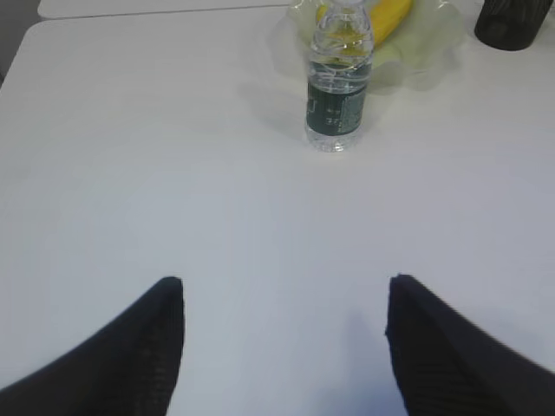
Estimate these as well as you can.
- Taking depth into account, what's the distance between the spot at 26,255 and the spot at 94,263 in mm? Number only.
= 64
- Which has the lower depth value, the spot at 26,255 or the spot at 308,25?
= spot at 26,255
- Which is farther out, the spot at 127,114 or the spot at 326,19?
= spot at 127,114
- How far from the camera would you say the spot at 94,263 is in mm? Number only.
= 384
- For this image, determine the depth of the spot at 543,247. I need it in mm. Number only.
= 389
- Please estimate how far the spot at 543,247 lies from the spot at 14,224. I need it in mm. Number only.
= 492
